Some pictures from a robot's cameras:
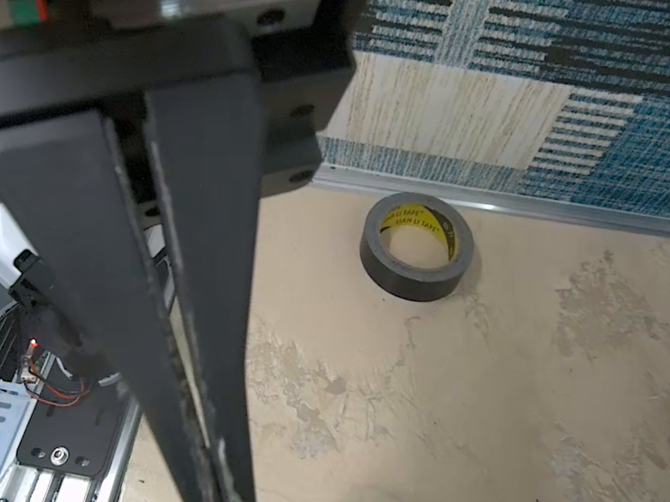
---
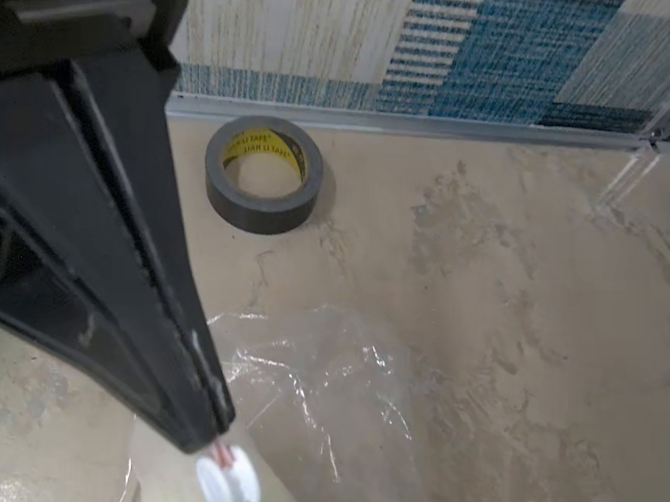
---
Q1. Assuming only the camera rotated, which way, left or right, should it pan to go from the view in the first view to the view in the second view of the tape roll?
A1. right

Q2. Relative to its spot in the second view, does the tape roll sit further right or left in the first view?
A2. right

